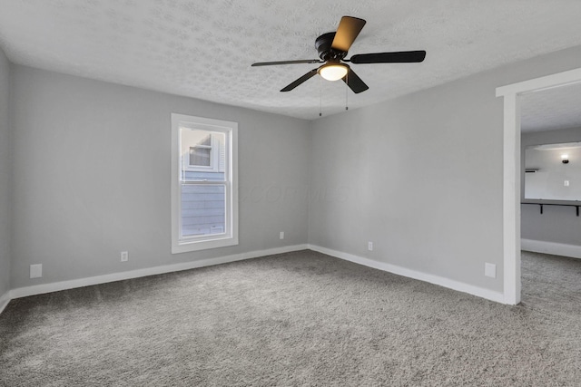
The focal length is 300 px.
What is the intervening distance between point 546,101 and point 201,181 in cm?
483

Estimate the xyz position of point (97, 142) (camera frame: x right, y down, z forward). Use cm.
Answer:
(-228, -60, 351)

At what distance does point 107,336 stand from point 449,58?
3860 millimetres

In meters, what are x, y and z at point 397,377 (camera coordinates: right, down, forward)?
(0.66, 1.14, 1.83)

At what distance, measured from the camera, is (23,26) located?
92.0 inches

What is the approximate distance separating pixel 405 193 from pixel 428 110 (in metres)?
1.09

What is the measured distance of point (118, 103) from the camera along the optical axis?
3.63 m

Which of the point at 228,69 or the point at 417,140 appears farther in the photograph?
the point at 417,140

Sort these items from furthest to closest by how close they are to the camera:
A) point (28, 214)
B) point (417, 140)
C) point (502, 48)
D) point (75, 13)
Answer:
1. point (417, 140)
2. point (28, 214)
3. point (502, 48)
4. point (75, 13)

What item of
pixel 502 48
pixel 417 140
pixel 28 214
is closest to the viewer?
pixel 502 48

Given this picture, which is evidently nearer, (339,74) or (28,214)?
(339,74)

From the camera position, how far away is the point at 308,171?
5.50 m

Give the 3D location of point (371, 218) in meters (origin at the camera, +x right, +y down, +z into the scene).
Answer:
(1.21, 0.38, 4.43)

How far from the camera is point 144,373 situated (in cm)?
187

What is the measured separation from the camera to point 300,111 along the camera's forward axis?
483 centimetres

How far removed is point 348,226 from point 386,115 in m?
1.79

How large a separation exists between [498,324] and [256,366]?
2.09 meters

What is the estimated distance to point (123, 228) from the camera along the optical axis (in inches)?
145

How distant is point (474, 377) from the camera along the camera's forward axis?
1.83m

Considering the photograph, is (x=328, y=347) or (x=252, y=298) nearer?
(x=328, y=347)

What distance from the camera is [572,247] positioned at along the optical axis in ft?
16.5

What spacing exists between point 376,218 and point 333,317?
2.04 metres

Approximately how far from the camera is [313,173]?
5.43m
